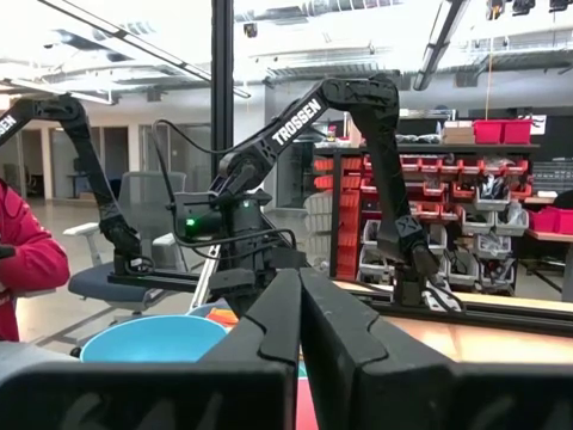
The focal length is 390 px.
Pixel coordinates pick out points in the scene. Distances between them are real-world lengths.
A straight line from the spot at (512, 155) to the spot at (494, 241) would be 45cm long.
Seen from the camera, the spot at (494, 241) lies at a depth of 207cm.
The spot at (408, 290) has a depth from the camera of 70cm.
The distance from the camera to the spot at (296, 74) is 465cm.
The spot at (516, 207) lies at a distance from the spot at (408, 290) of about 165cm.
